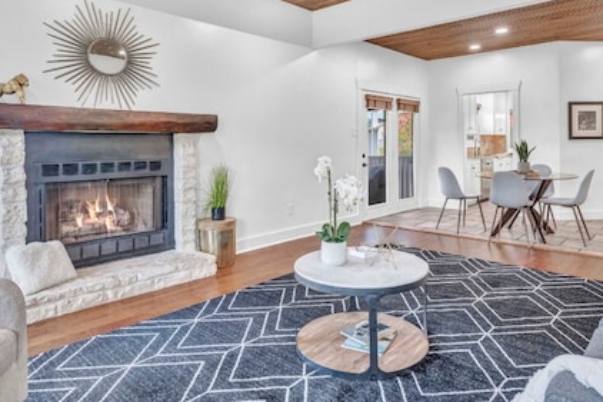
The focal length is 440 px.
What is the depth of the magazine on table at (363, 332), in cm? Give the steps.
Opposite edges: (345, 328), (394, 338)
Physical span ≈ 29.2 cm
Span in pixels = √((394 − 345)² + (338 − 328)²) = 50 px
Distance from the camera = focal length × physical span ÷ span in pixels = 440 × 29.2 ÷ 50 = 257.0 cm
